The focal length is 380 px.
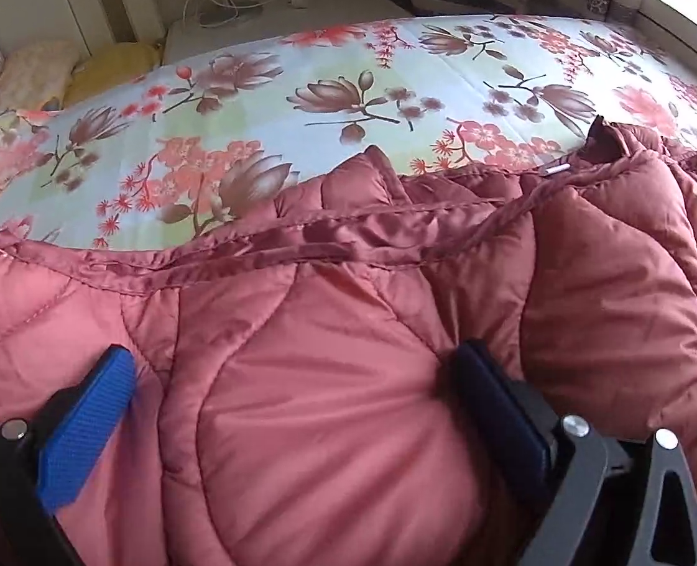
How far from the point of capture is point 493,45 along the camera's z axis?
11.79 inches

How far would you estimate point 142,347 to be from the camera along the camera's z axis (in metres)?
0.109

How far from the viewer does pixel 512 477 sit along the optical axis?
2.98 inches

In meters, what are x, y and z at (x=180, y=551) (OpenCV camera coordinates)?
(-0.036, 0.064, 0.067)

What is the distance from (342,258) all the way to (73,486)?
9.8 centimetres

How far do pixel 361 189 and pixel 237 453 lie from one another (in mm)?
98

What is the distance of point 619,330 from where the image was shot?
9.1 centimetres

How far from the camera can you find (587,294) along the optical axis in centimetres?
10.0

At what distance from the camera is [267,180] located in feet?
0.692

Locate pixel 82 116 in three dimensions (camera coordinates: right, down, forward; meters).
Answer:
(-0.242, -0.151, 0.268)

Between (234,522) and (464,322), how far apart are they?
0.276ft

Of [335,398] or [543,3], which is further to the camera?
[543,3]

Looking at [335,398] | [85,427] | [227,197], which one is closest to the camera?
[85,427]

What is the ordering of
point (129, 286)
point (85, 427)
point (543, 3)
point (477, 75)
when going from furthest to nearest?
point (543, 3) → point (477, 75) → point (129, 286) → point (85, 427)

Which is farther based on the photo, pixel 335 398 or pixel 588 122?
pixel 588 122

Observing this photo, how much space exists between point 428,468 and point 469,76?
11.30 inches

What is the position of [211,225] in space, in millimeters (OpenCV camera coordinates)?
(-73, -30, 195)

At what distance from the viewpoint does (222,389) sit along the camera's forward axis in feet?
0.311

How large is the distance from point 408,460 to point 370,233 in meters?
0.071

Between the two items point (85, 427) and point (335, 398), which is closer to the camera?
point (85, 427)

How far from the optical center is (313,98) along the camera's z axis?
0.832ft

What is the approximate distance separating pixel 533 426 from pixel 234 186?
0.194 metres

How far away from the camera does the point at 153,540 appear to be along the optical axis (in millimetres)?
69
